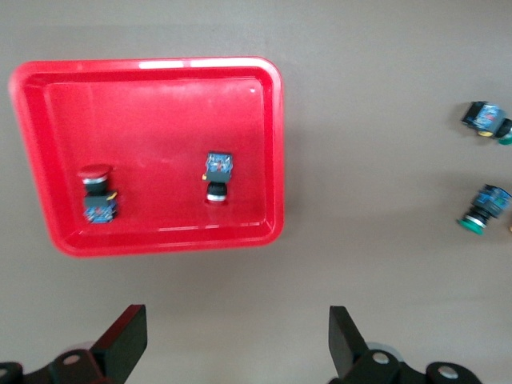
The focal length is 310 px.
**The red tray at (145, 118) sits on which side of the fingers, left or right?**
Left.

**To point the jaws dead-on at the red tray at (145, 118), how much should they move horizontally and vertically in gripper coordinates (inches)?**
It's 5.7 in to the left and 5.7 in up in the gripper's frame.

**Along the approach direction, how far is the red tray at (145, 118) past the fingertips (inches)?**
10.7 in along the approach axis.

